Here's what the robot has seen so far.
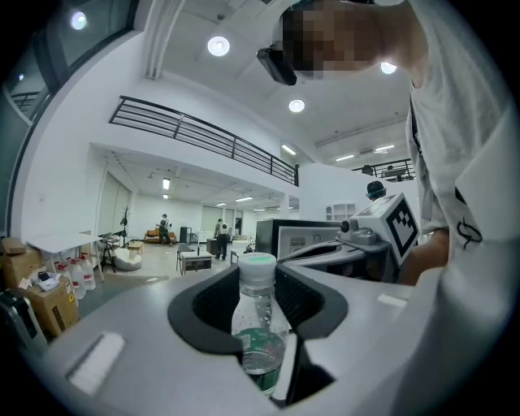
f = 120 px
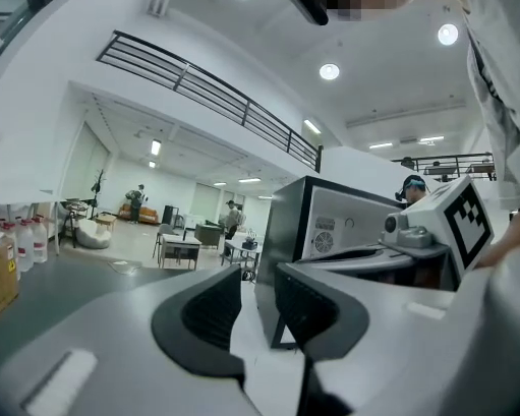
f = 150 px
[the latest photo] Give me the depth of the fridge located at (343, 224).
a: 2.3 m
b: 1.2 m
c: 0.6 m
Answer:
c
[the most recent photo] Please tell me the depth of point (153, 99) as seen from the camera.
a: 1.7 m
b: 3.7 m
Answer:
a
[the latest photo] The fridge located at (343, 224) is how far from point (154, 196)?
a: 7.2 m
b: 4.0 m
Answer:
a
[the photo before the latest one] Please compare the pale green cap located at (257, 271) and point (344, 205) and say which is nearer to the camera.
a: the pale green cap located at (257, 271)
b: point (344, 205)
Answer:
a
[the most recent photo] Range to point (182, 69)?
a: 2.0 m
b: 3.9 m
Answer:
a
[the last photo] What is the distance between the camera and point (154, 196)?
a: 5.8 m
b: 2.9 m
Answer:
a
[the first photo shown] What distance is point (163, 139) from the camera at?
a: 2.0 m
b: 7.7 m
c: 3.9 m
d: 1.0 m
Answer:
a
